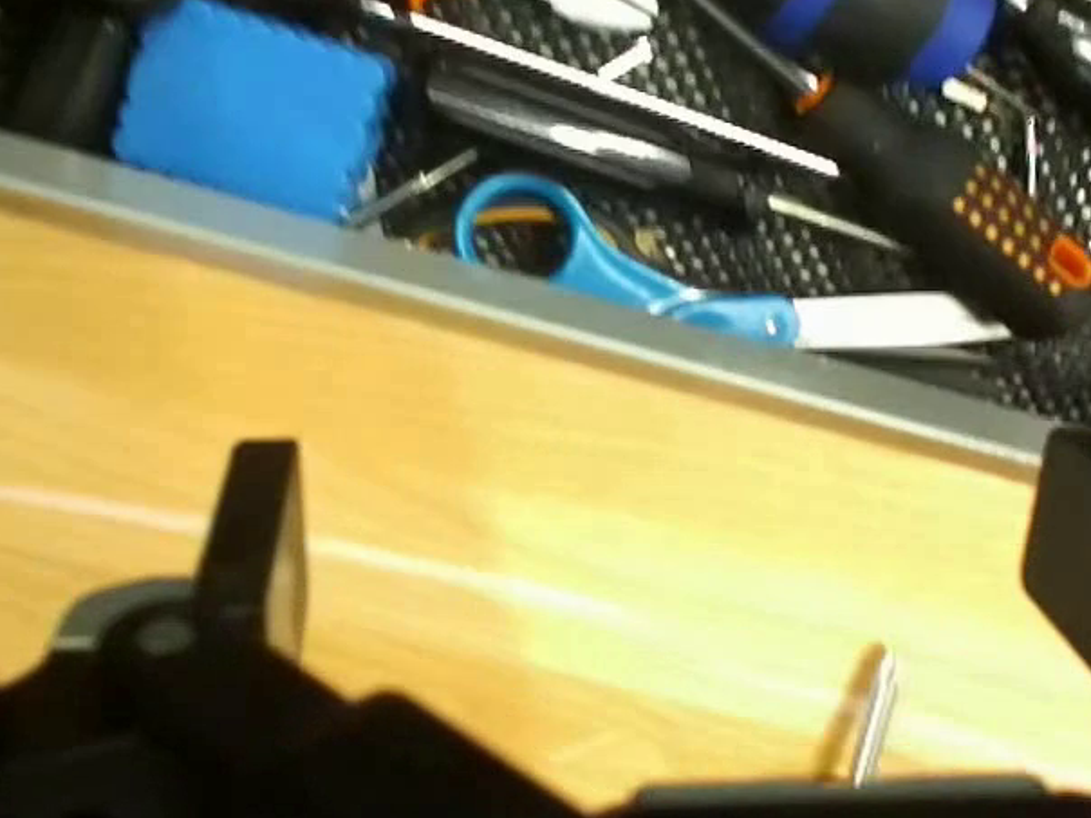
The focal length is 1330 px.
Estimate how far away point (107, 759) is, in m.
0.10
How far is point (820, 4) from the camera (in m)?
0.37
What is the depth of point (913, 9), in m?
0.38
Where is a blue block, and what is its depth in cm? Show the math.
Pixel: (255, 102)
Opposite edges: (130, 71), (378, 142)
Apparent size = √((378 - 130)² + (142 - 71)²) = 258 px
True size ≈ 6.9 cm
Depth = focal length · true size / apparent size = 1330 · 6.9 / 258 = 35.6 cm
